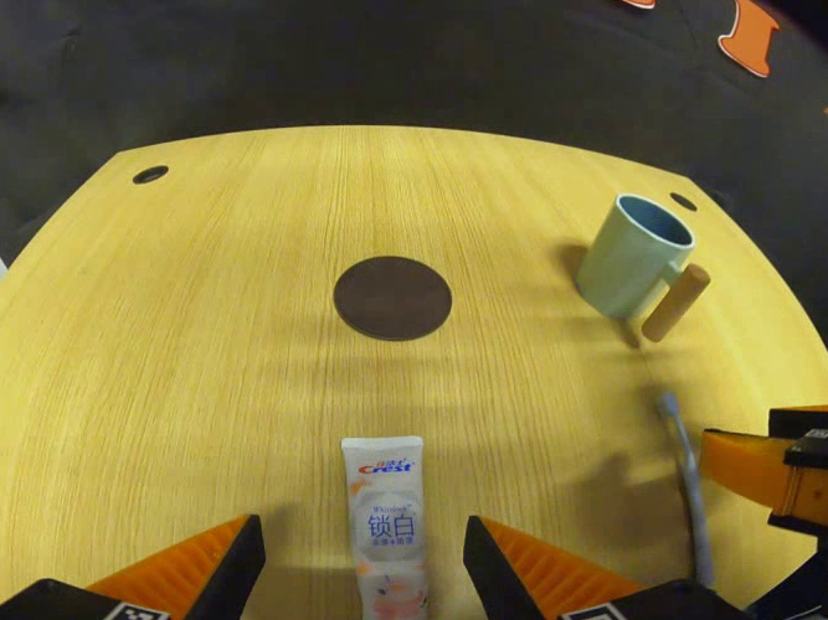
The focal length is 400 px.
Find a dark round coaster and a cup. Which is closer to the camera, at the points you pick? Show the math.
Dark round coaster: at (392, 298), depth ~ 32.2 cm
Cup: at (633, 254), depth ~ 25.9 cm
Compare the depths: 25.9 < 32.2
Answer: cup
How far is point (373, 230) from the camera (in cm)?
37.4
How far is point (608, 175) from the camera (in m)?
0.484
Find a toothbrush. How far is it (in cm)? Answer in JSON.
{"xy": [688, 484], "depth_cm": 21.8}
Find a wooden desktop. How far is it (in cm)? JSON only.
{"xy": [166, 335], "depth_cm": 30.2}
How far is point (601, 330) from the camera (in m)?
0.306
